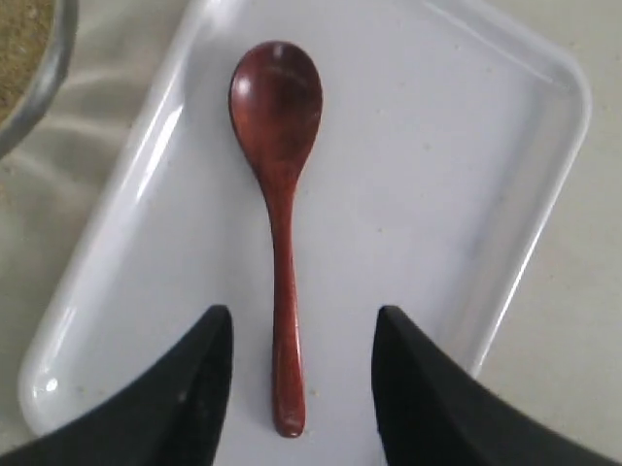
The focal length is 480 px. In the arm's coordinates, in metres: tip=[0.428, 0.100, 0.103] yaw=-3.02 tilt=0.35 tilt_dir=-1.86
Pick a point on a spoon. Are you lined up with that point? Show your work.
Spoon: at (275, 92)
Spot straight below the gripper: (269, 271)
Offset right in the image ≈ 0.000 m
Offset up in the image ≈ 0.082 m
Image right, in the arm's axes = (cos(yaw), sin(yaw)) = (cos(-3.02), sin(-3.02)) = (-0.993, -0.121)
Image up, in the arm's axes = (-sin(yaw), cos(yaw)) = (0.121, -0.993)
Move = offset right × image right + offset up × image up = 0.000 × (-0.993, -0.121) + 0.082 × (0.121, -0.993) = (0.010, -0.081) m
Goal = tip + move = (0.428, 0.100) + (0.010, -0.081) = (0.438, 0.019) m
Length of the move = √(0.010² + (-0.081)²) = 0.082 m
Lined up (within 0.02 m)? 0.082 ≥ 0.02, so no
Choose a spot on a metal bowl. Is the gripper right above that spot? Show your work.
Metal bowl: at (49, 78)
Spot straight below the gripper: (269, 271)
Offset right in the image ≈ -0.095 m
Offset up in the image ≈ 0.084 m
Image right, in the arm's axes = (cos(yaw), sin(yaw)) = (cos(-3.02), sin(-3.02)) = (-0.993, -0.121)
Image up, in the arm's axes = (-sin(yaw), cos(yaw)) = (0.121, -0.993)
Move = offset right × image right + offset up × image up = -0.095 × (-0.993, -0.121) + 0.084 × (0.121, -0.993) = (0.104, -0.072) m
Goal = tip + move = (0.428, 0.100) + (0.104, -0.072) = (0.532, 0.028) m
Length of the move = √(0.104² + (-0.072)²) = 0.126 m
Lined up (within 0.02 m)? 0.126 ≥ 0.02, so no
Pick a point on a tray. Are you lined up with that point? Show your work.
Tray: at (457, 114)
Spot straight below the gripper: (269, 271)
Offset right in the image ≈ 0.092 m
Offset up in the image ≈ 0.079 m
Image right, in the arm's axes = (cos(yaw), sin(yaw)) = (cos(-3.02), sin(-3.02)) = (-0.993, -0.121)
Image up, in the arm's axes = (-sin(yaw), cos(yaw)) = (0.121, -0.993)
Move = offset right × image right + offset up × image up = 0.092 × (-0.993, -0.121) + 0.079 × (0.121, -0.993) = (-0.082, -0.090) m
Goal = tip + move = (0.428, 0.100) + (-0.082, -0.090) = (0.346, 0.010) m
Length of the move = √((-0.082)² + (-0.090)²) = 0.122 m
Lined up (within 0.02 m)? 0.122 ≥ 0.02, so no
